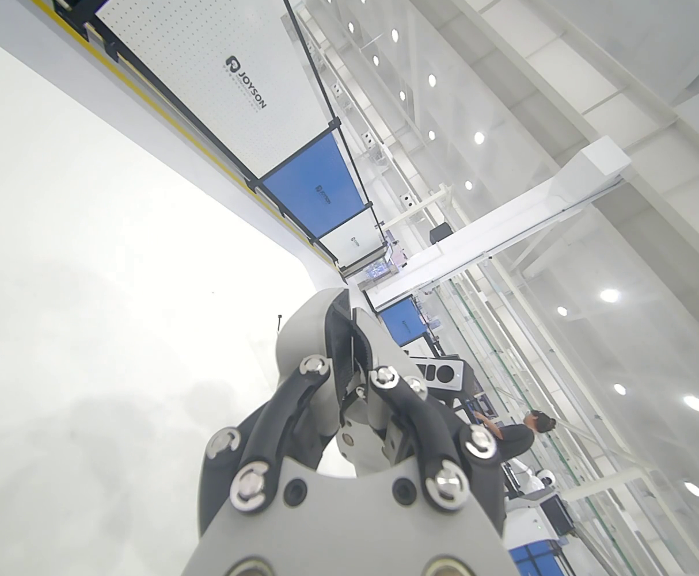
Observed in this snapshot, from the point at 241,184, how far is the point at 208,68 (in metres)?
0.77

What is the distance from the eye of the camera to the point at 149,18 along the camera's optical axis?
1.25 metres

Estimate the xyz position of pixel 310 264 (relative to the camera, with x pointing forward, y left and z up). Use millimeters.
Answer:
(2968, 435, 251)

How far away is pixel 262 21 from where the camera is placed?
4.697ft

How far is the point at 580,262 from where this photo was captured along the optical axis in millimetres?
3317

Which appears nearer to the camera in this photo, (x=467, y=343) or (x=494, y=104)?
(x=494, y=104)

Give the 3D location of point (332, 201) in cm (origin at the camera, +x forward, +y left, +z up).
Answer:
(295.5, 18.5, 95.0)

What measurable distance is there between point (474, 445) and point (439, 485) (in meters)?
0.02

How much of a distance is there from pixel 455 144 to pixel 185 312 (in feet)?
16.92

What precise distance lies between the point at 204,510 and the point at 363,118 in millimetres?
6320

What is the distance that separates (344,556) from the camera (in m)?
0.05

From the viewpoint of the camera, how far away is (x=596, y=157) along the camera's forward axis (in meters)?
2.25

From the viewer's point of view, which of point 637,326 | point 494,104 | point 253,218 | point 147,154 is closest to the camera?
point 147,154

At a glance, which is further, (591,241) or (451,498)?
(591,241)

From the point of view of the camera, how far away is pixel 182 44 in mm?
1382

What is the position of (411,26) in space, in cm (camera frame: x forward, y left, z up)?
(402.3, -91.4, 383.4)

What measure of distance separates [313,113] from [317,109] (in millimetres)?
38

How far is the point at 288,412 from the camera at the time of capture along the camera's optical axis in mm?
77

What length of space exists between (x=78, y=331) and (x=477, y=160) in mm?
5006

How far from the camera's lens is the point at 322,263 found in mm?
3583

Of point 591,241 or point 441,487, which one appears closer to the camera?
point 441,487

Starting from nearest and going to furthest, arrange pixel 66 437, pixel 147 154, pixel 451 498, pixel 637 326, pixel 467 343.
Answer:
pixel 451 498 < pixel 66 437 < pixel 147 154 < pixel 637 326 < pixel 467 343

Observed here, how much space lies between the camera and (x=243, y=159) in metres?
2.10
